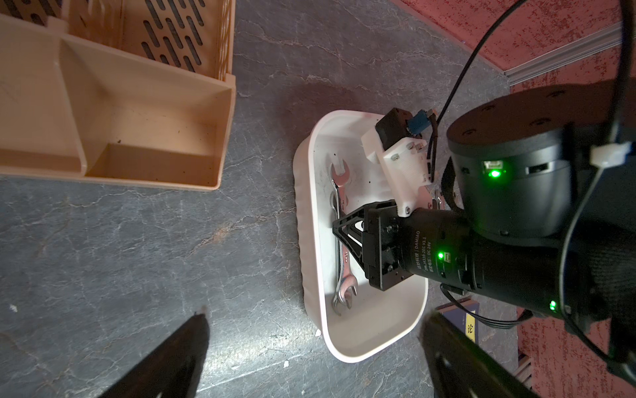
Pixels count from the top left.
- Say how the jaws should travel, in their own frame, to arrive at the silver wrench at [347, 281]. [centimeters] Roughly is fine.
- right 4 cm, down 15 cm and forward 16 cm
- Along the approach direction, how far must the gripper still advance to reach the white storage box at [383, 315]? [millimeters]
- around 133 mm
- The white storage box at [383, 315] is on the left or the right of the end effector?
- right
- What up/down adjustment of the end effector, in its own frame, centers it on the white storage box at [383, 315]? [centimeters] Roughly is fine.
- down 17 cm
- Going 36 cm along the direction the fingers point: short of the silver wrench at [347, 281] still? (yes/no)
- no
